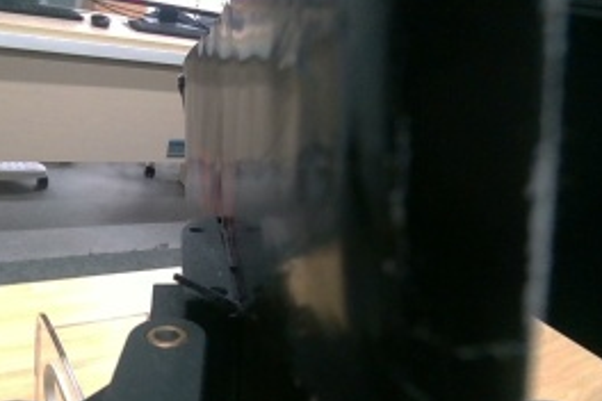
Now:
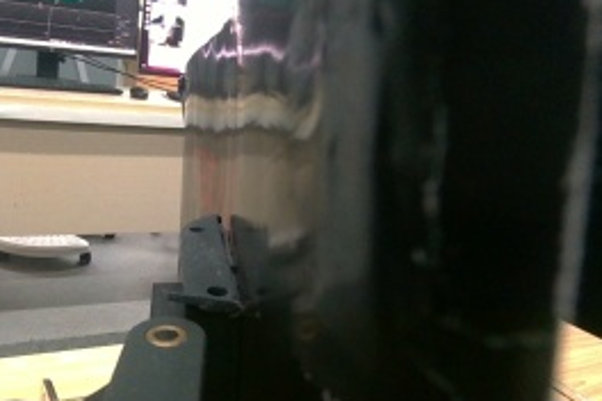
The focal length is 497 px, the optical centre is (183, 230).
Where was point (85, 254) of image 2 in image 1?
[42, 178]
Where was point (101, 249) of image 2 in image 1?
[58, 174]
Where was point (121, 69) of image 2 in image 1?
out of view
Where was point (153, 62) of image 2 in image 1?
out of view
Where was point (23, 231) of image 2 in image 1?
out of view
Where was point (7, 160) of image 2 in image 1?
out of view
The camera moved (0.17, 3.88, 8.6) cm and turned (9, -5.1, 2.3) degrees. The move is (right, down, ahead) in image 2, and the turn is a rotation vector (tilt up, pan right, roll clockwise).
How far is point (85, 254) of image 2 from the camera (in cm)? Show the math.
Match in image 1: (42, 178)
Lens distortion: small
With the camera's turn undone = (42, 178) rotated by (-9, 5.1, -2.3) degrees = (89, 261)
Parallax in y = 261 - 254 = 7 px, too small to triangulate
Depth ≈ 210.7 cm
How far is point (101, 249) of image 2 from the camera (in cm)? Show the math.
Match in image 1: (58, 174)
Lens distortion: small
With the camera's turn undone = (58, 174) rotated by (-9, 5.1, -2.3) degrees = (104, 257)
Parallax in y = 257 - 249 = 8 px, too small to triangulate
Depth ≈ 225.5 cm
